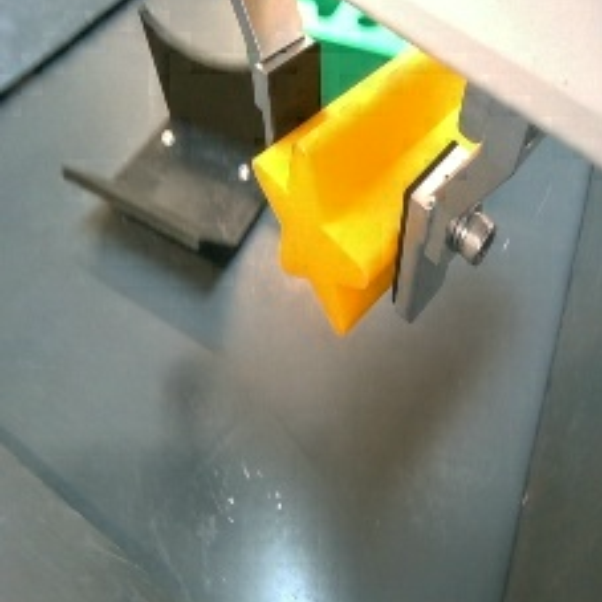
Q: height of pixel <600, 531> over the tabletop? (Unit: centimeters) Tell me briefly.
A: It's 3.6 cm up.
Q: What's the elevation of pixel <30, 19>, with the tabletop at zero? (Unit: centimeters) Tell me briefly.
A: It's 2.5 cm up.
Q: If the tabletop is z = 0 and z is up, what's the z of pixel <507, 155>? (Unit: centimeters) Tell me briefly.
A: Its height is 14.9 cm.
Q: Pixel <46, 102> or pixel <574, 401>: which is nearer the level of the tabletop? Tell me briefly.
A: It's pixel <46, 102>.
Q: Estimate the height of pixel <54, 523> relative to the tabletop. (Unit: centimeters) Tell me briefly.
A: It's 1.6 cm up.
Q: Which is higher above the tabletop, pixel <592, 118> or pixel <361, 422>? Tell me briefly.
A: It's pixel <592, 118>.
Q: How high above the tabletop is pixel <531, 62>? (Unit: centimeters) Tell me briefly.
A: Its height is 17.9 cm.
